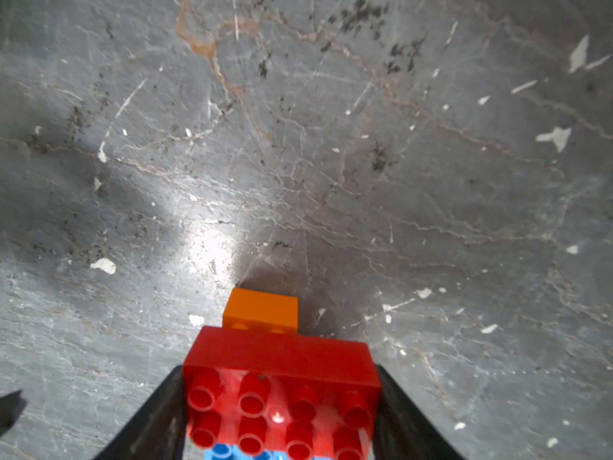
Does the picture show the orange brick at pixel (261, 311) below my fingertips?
no

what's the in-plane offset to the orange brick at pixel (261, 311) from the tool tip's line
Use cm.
1.0 cm left, then 1.1 cm up

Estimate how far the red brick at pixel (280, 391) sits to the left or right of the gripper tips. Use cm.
0.1 cm left

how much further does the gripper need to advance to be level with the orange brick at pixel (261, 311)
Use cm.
2.1 cm

